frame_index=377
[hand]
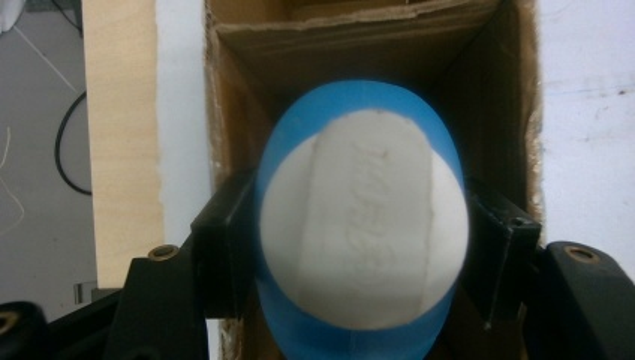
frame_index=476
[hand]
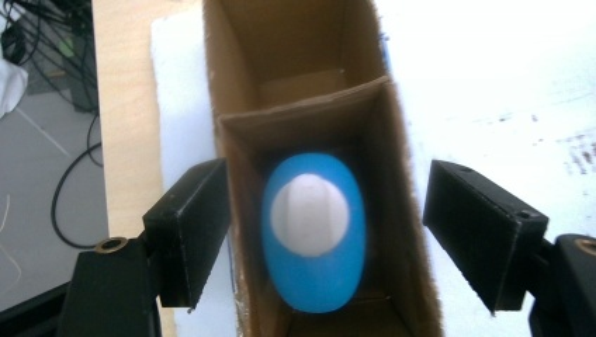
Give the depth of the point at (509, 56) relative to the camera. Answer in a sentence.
The z-distance from the camera to the point at (509, 56) is 12.7 inches.

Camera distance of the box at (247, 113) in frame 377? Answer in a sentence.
In camera coordinates, the box at (247, 113) in frame 377 has a depth of 5.1 inches.

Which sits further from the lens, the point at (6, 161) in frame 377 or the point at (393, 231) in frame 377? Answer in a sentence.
Between the point at (393, 231) in frame 377 and the point at (6, 161) in frame 377, the more distant from the lens is the point at (6, 161) in frame 377.

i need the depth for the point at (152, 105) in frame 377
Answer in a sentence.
The point at (152, 105) in frame 377 has a depth from the camera of 11.9 inches.

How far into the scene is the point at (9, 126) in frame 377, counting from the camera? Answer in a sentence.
The point at (9, 126) in frame 377 has a depth from the camera of 43.2 inches.

